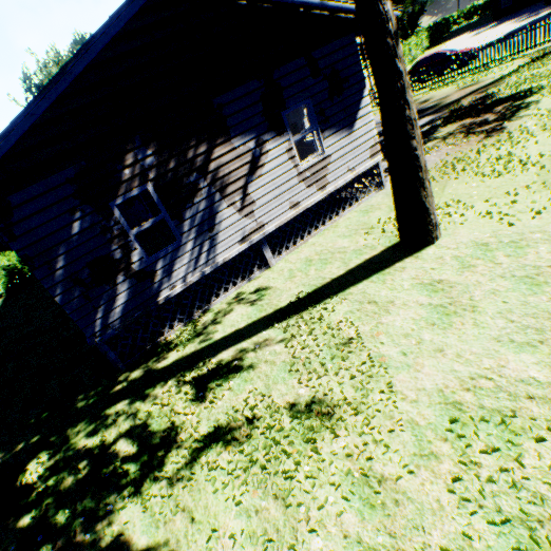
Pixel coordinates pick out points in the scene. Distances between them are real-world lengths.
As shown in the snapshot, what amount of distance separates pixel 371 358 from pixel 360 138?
25.5ft

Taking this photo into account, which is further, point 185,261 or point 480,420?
point 185,261

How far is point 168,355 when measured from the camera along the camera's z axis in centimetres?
802

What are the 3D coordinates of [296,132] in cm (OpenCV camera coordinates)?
(77, -558, 1387)

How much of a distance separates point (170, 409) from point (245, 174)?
237 inches

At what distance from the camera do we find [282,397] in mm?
5506

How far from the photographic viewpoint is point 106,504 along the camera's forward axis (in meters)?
4.90

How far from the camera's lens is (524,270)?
236 inches

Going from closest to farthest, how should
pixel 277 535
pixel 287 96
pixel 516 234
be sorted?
1. pixel 277 535
2. pixel 516 234
3. pixel 287 96

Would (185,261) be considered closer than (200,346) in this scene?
No

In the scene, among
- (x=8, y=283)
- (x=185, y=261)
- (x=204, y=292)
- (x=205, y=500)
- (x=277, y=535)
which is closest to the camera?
(x=277, y=535)

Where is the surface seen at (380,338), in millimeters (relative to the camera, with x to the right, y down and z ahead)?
(1798, 1103, 5855)

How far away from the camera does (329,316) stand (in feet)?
22.8

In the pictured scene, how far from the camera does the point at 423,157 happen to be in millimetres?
7146

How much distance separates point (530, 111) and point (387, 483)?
14.2 meters

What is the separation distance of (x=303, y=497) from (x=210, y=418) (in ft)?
7.47

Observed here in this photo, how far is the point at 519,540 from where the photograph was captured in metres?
3.00

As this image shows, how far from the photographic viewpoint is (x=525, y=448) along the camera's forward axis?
3636 mm

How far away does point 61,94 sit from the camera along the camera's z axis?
6.66m

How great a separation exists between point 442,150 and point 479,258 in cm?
767

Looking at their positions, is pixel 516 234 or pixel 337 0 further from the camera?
pixel 337 0

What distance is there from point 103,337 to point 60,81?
5184 millimetres

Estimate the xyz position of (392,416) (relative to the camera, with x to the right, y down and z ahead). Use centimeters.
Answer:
(157, 191, 451)
